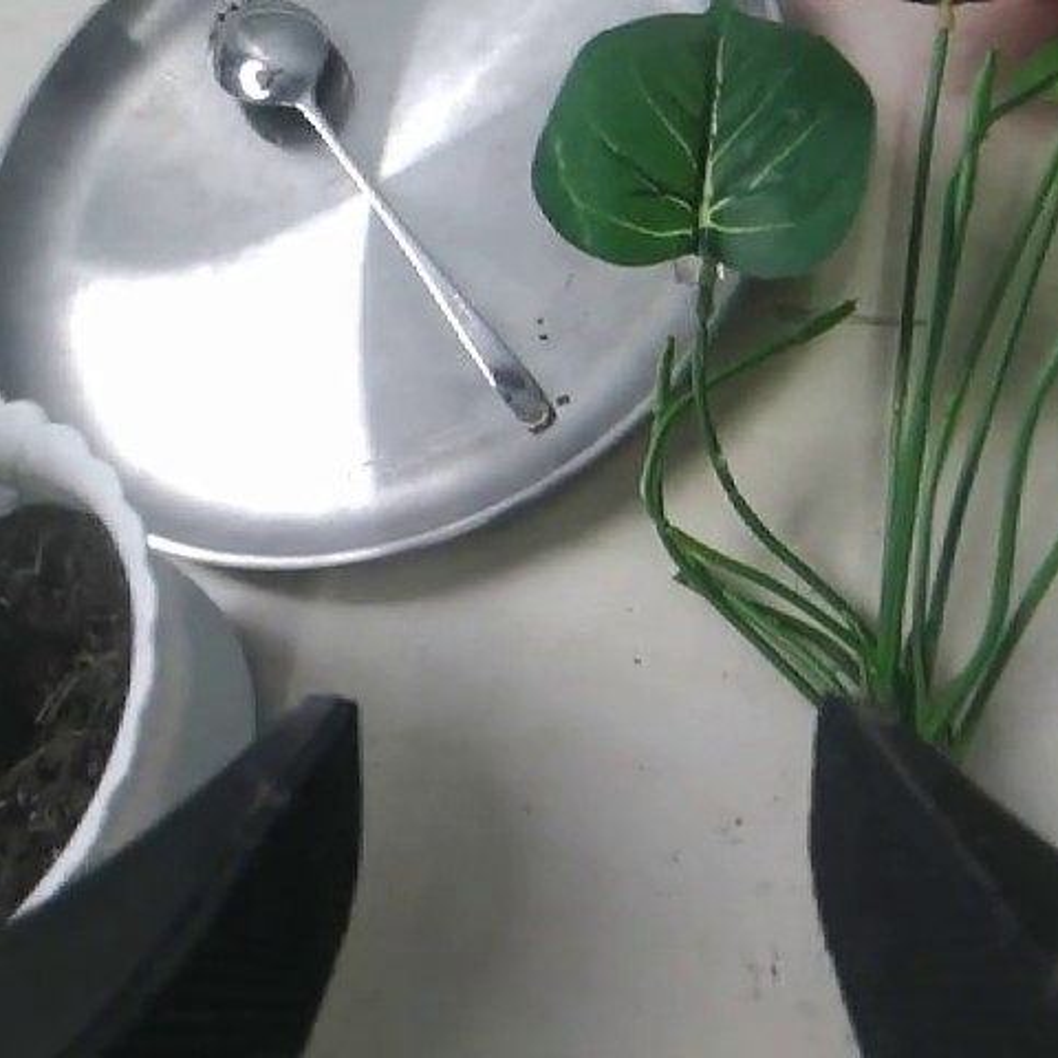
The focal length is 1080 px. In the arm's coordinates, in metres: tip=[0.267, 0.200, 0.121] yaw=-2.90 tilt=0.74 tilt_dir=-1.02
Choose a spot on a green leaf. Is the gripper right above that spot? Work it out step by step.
Green leaf: at (708, 144)
Spot straight below the gripper: (735, 828)
Error right in the image ~ 0.003 m
Error up in the image ~ 0.146 m
Image right, in the arm's axes = (cos(yaw), sin(yaw)) = (cos(-2.90), sin(-2.90)) = (-0.971, -0.239)
Image up, in the arm's axes = (-sin(yaw), cos(yaw)) = (0.239, -0.971)
Move = error right * image right + error up * image up = 0.003 * (-0.971, -0.239) + 0.146 * (0.239, -0.971) = (0.032, -0.142) m
New position = tip + move = (0.267, 0.200) + (0.032, -0.142) = (0.299, 0.058) m
Distance to move = sqrt(0.032**2 + (-0.142)**2) = 0.146 m
Lined up (within 0.02 m)? 0.146 >= 0.02, so no
